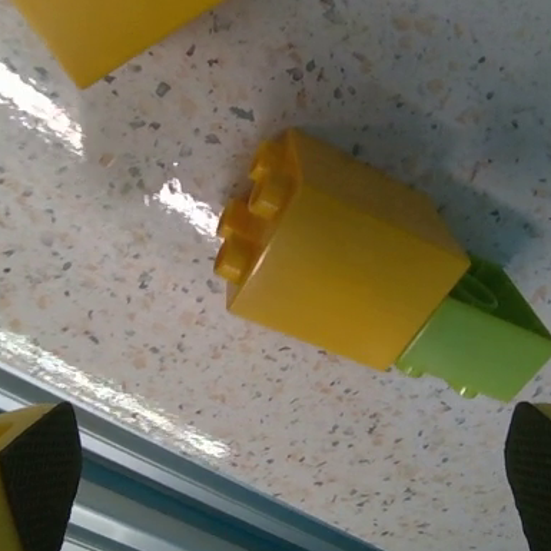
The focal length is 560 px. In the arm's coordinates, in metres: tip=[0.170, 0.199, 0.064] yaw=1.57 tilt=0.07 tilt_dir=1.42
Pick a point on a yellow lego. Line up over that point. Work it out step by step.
Yellow lego: pixel (339, 262)
Going straight down, the gripper lands at: (282, 336)
Error right in the image: about 0.011 m
Error up in the image: about 0.018 m
Image right, in the arm's axes = (cos(yaw), sin(yaw)) = (cos(1.57), sin(1.57)) = (0.001, 1.000)
Image up, in the arm's axes = (-sin(yaw), cos(yaw)) = (-1.000, 0.001)
Move = error right * image right + error up * image up = 0.011 * (0.001, 1.000) + 0.018 * (-1.000, 0.001) = (-0.018, 0.011) m
Target = tip + move = (0.170, 0.199) + (-0.018, 0.011) = (0.152, 0.210) m
Distance to move = sqrt((-0.018)^2 + 0.011^2) = 0.021 m
Already lined up (within 0.02 m)? 0.021 >= 0.02, so no
